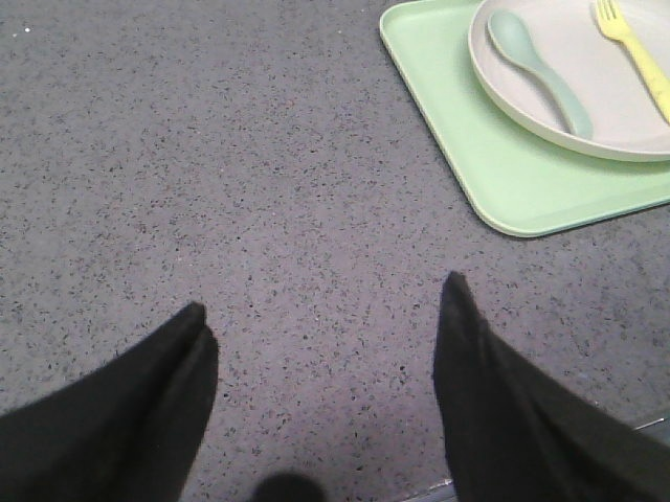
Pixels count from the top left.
- depth at the plate near (522, 110): 14.7 inches.
- distance from the tray near (492, 177) to the plate near (522, 110): 2.1 inches.
- range to the fork near (634, 53): 17.7 inches.
- the tray near (492, 177) distance to camera: 14.9 inches.
- point-to-point distance the spot at pixel (96, 423)–the fork near (634, 53): 20.1 inches.
- farther of the spot at pixel (599, 61) and the spot at pixel (538, 322): The spot at pixel (599, 61).
